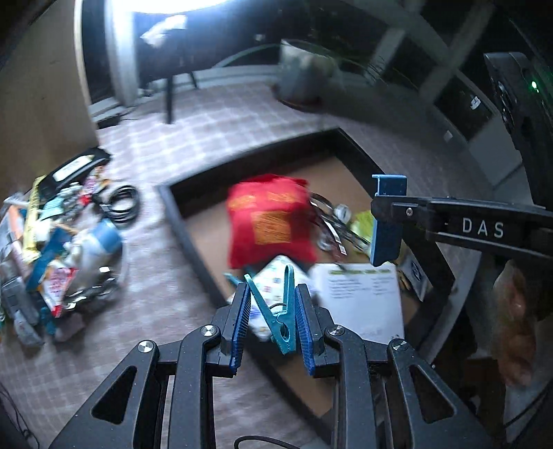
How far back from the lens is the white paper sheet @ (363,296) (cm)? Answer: 22.7cm
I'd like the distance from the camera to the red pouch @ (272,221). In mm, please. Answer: 233mm
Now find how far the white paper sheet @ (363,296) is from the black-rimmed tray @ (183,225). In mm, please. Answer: 218mm
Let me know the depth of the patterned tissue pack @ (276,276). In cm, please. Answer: 20.9cm
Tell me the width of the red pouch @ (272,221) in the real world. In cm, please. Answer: 10.9cm
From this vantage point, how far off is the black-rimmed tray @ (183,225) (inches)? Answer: 8.2in
